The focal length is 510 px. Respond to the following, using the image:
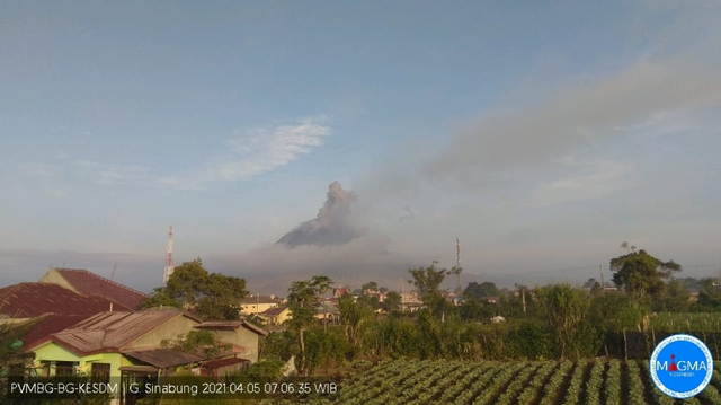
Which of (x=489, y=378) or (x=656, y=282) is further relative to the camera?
(x=656, y=282)

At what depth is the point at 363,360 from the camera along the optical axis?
2605cm

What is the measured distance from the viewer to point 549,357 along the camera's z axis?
25766mm

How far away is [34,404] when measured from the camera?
12938 millimetres

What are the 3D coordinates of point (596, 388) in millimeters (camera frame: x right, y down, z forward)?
(8064, 6351, 17391)

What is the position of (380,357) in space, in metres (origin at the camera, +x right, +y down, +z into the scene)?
(1.05, 8.23, 27.14)

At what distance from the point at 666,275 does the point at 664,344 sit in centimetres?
7209

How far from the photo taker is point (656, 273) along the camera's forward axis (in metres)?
56.4

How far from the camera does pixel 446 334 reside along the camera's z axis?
89.4ft

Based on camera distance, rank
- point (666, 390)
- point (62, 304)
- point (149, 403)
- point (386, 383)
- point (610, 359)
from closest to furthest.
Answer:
point (666, 390) < point (149, 403) < point (386, 383) < point (610, 359) < point (62, 304)

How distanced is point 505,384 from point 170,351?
12.3 metres

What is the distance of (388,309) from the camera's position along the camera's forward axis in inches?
2872

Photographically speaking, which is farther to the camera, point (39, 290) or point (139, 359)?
point (39, 290)

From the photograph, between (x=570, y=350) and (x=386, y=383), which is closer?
(x=386, y=383)

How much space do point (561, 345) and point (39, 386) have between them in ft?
73.5

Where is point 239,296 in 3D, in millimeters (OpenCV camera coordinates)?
(-8744, 6751, 36750)

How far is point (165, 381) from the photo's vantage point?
15320mm

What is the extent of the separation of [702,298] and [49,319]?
5868cm

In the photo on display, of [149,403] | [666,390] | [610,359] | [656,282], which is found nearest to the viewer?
[666,390]

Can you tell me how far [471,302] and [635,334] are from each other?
23.0 metres

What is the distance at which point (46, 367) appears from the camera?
16.2 metres

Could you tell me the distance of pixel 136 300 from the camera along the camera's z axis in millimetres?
38531

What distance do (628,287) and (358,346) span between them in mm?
42261
